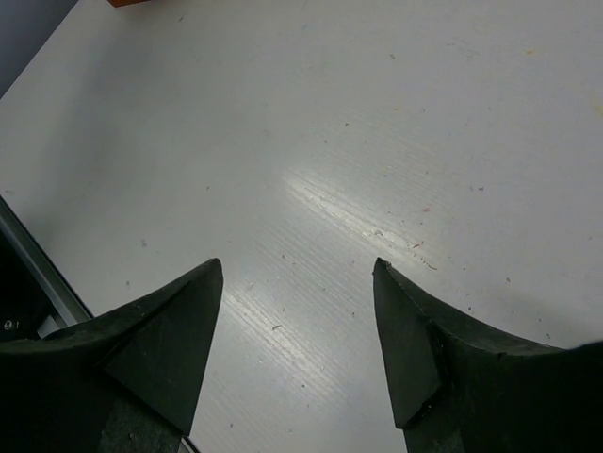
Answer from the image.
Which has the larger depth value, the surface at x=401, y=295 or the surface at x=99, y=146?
For the surface at x=401, y=295 versus the surface at x=99, y=146, the deeper object is the surface at x=99, y=146.
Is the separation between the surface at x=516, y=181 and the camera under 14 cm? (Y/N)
N
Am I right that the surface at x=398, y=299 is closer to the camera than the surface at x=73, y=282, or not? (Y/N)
Y
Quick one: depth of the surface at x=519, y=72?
Looking through the camera, the surface at x=519, y=72 is about 28.4 cm away.
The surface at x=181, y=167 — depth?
The distance between the camera and the surface at x=181, y=167 comes out to 37.2 cm.
